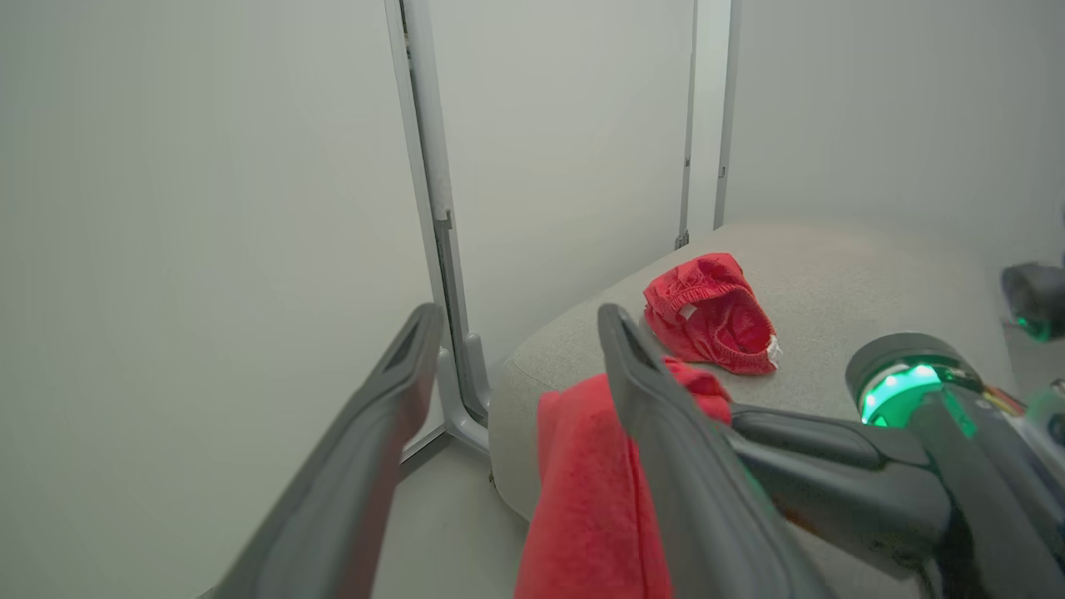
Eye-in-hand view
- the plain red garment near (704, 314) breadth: 0.105 m
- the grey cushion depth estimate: 0.619 m
